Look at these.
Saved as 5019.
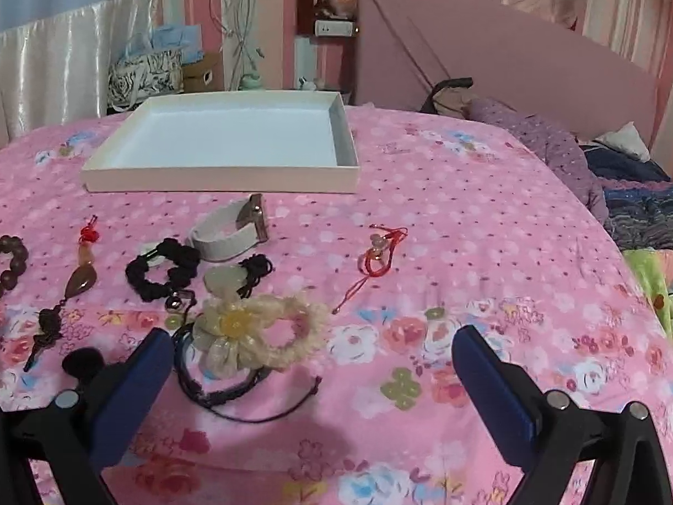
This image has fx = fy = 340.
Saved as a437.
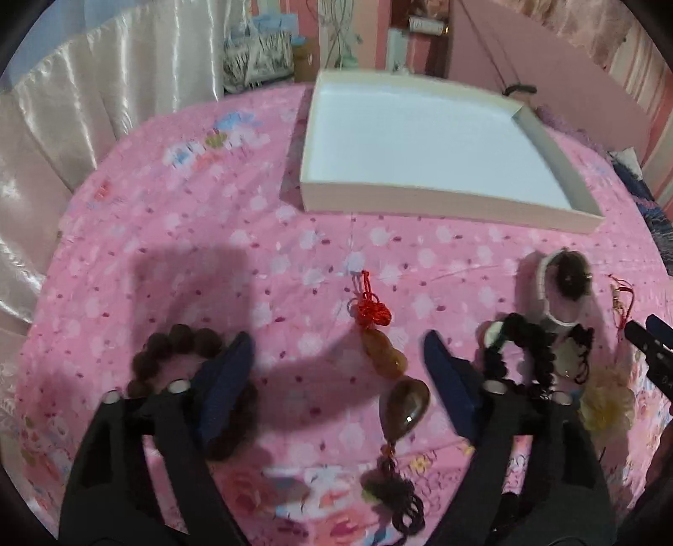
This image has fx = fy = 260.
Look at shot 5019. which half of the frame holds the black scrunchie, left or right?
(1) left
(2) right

1

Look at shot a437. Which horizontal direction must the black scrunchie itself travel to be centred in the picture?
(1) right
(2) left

2

